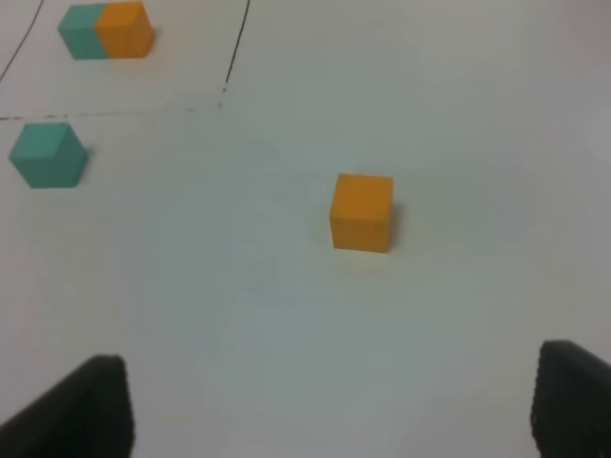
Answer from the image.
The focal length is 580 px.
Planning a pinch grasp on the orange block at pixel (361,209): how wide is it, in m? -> 0.041 m
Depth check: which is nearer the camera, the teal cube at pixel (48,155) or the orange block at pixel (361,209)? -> the orange block
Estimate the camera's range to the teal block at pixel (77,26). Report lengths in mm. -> 574 mm
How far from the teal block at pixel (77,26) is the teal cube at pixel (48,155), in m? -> 0.173 m
